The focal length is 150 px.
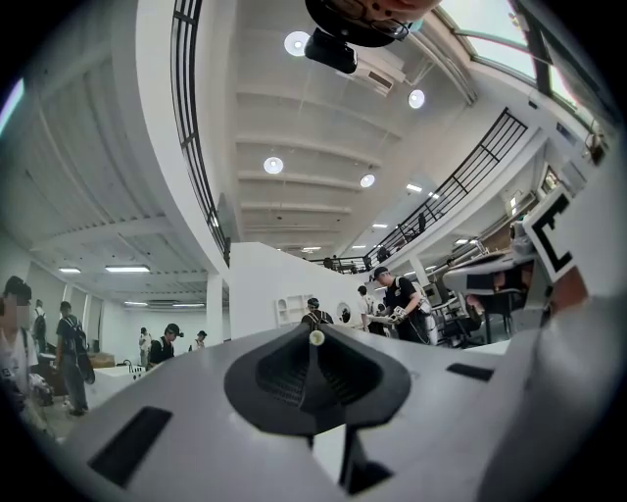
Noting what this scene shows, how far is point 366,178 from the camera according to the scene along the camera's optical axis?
4.71 metres

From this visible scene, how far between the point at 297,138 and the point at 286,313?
5515 millimetres

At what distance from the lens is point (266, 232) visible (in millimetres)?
8277

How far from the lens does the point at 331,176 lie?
6.23 metres

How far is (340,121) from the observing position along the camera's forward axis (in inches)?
157.99

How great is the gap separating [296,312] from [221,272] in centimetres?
208.0

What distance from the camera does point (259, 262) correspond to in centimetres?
414.8

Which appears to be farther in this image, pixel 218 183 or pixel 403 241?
pixel 403 241

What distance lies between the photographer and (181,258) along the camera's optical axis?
2.45 m

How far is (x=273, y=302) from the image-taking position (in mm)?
3687

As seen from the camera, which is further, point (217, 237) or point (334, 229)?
point (334, 229)

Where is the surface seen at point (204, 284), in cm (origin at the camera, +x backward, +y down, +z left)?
(-386.9, 106.4, 329.3)

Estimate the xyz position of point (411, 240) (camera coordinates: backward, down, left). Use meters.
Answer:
(-5.079, -0.359, -3.843)

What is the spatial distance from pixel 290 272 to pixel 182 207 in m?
3.24

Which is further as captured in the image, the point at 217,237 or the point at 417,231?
the point at 417,231

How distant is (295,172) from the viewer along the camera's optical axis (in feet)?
18.63

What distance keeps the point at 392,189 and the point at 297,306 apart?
628.7cm

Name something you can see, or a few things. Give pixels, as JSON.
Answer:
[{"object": "straw", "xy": [316, 337]}]
